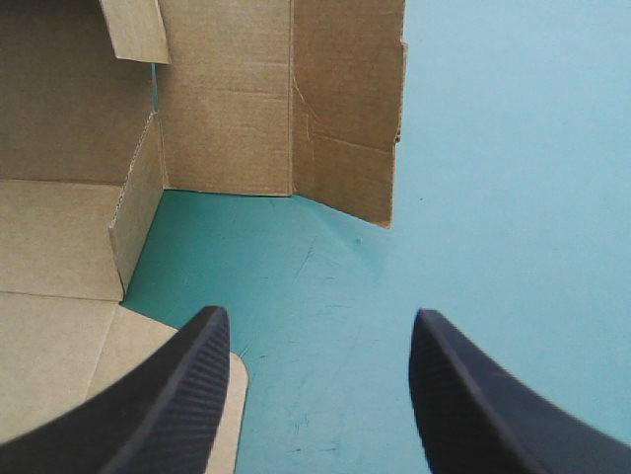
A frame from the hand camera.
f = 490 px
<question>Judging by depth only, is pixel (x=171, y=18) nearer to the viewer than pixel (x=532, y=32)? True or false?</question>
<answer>true</answer>
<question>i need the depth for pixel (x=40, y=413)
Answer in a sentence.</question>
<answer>It's 28.1 cm away.</answer>
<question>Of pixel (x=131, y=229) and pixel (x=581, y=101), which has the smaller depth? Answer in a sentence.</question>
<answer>The nearer one is pixel (x=131, y=229).</answer>
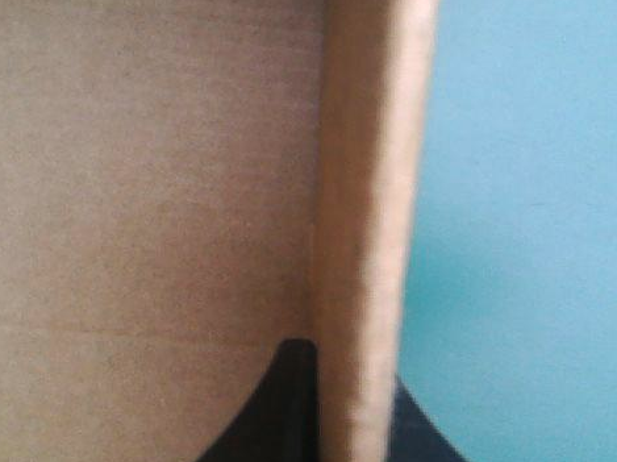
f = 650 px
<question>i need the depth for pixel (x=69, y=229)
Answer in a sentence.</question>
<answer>It's 15.9 cm away.</answer>
